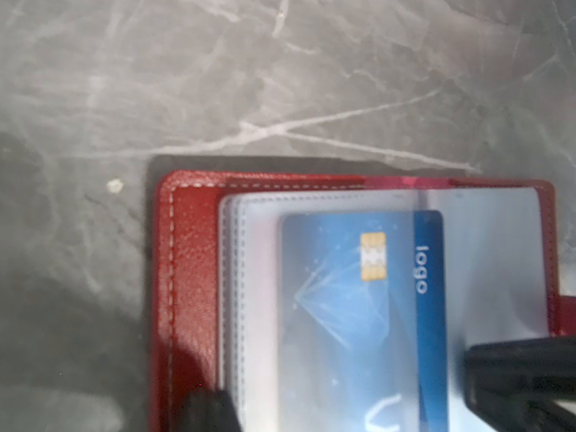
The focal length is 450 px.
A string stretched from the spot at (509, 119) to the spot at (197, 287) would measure 138 mm.
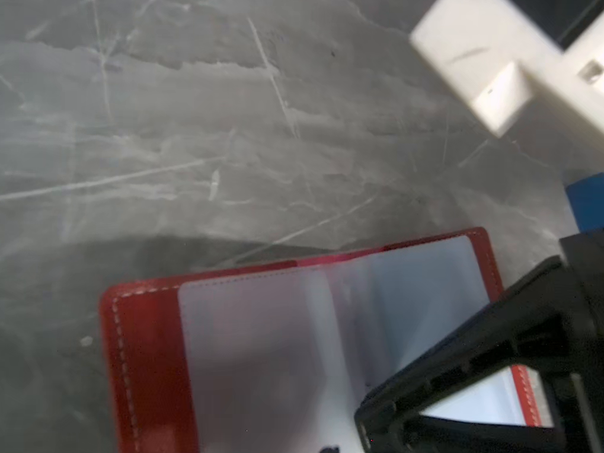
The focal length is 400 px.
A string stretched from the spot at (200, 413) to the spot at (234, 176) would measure 76 mm.
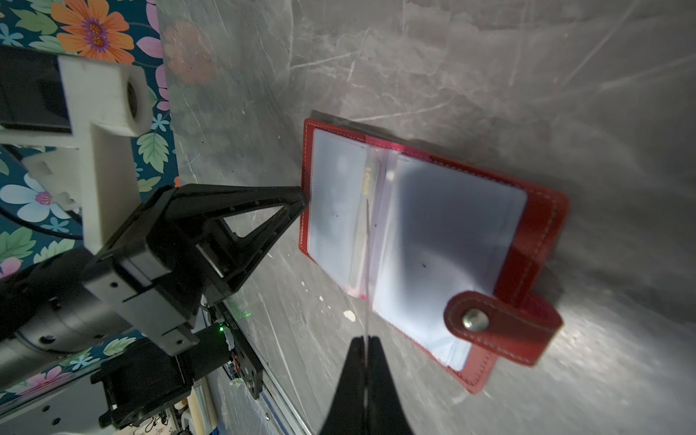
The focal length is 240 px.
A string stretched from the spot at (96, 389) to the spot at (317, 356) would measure 293 mm.
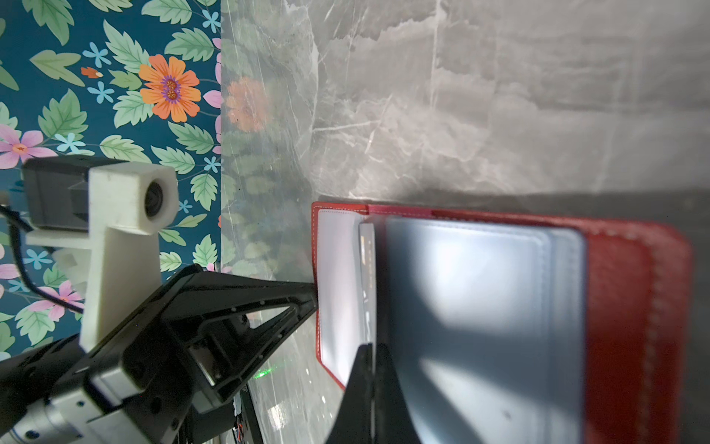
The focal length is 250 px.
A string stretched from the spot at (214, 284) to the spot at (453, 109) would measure 160 mm.
